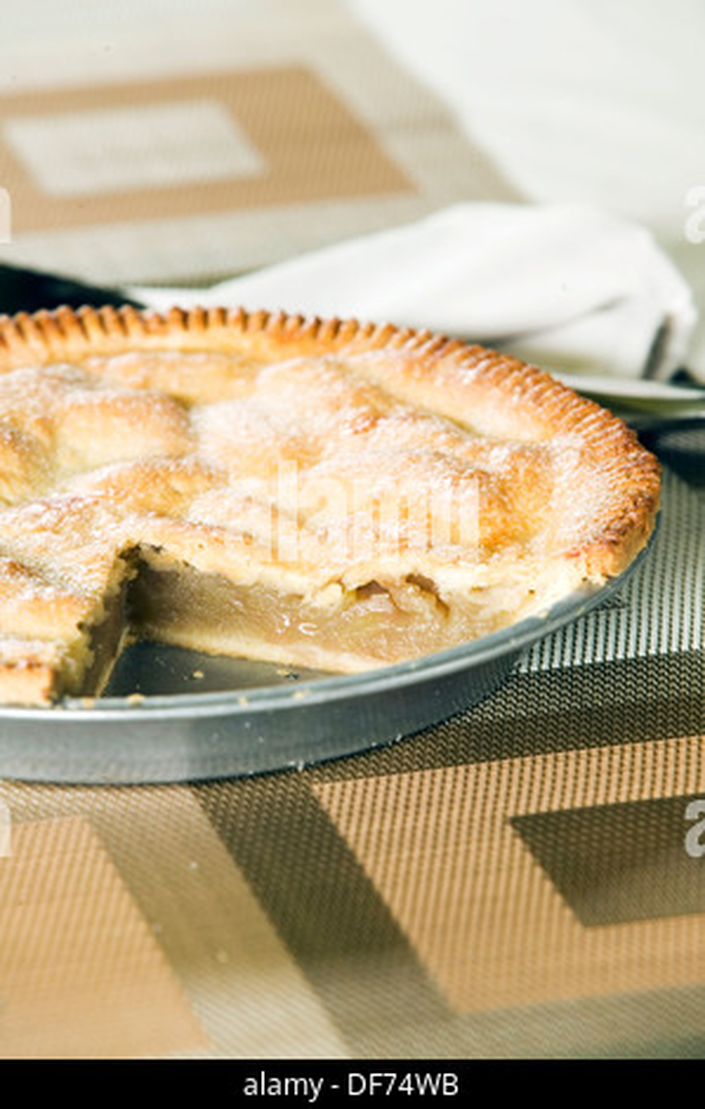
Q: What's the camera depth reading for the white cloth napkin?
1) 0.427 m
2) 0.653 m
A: 2) 0.653 m
